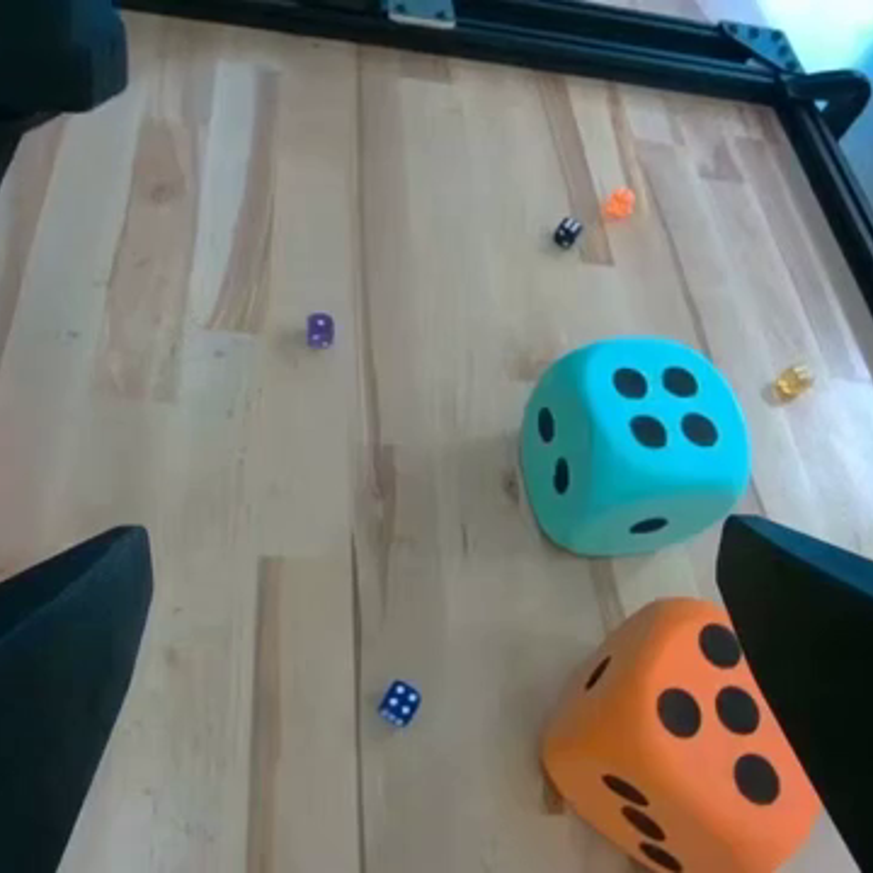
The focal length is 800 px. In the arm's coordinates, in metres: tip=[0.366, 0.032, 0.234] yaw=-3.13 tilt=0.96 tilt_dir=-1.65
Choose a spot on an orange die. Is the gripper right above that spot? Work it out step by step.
Orange die: at (670, 765)
Where the gripper would land: (324, 825)
Error right in the picture: about 0.111 m
Error up in the picture: about 0.012 m
Picture right, in the arm's axes = (cos(yaw), sin(yaw)) = (cos(-3.13), sin(-3.13)) = (-1.000, -0.012)
Picture up, in the arm's axes = (-sin(yaw), cos(yaw)) = (0.012, -1.000)
Move = error right * picture right + error up * picture up = 0.111 * (-1.000, -0.012) + 0.012 * (0.012, -1.000) = (-0.111, -0.013) m
Goal = tip + move = (0.366, 0.032) + (-0.111, -0.013) = (0.255, 0.019) m
Length of the move = sqrt((-0.111)^2 + (-0.013)^2) = 0.112 m
Lined up (within 0.02 m)? 0.112 >= 0.02, so no
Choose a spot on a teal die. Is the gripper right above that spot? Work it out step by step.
Teal die: at (634, 420)
Where the gripper would land: (324, 825)
Error right in the picture: about 0.121 m
Error up in the picture: about 0.152 m
Picture right, in the arm's axes = (cos(yaw), sin(yaw)) = (cos(-3.13), sin(-3.13)) = (-1.000, -0.012)
Picture up, in the arm's axes = (-sin(yaw), cos(yaw)) = (0.012, -1.000)
Move = error right * picture right + error up * picture up = 0.121 * (-1.000, -0.012) + 0.152 * (0.012, -1.000) = (-0.119, -0.153) m
Goal = tip + move = (0.366, 0.032) + (-0.119, -0.153) = (0.247, -0.121) m
Length of the move = sqrt((-0.119)^2 + (-0.153)^2) = 0.194 m
Lined up (within 0.02 m)? 0.194 >= 0.02, so no
